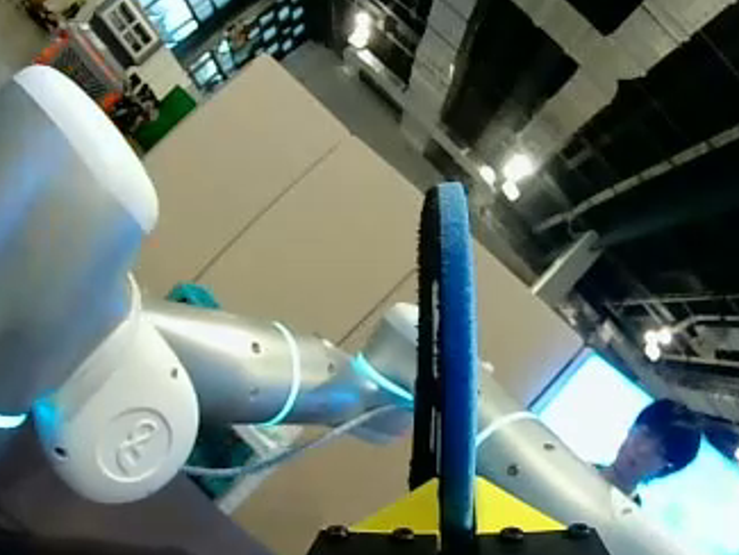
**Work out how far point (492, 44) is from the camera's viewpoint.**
6.46 m

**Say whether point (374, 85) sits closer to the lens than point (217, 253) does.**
No

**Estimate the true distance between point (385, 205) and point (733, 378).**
8.01 m

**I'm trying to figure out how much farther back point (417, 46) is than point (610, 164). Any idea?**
1.47 m

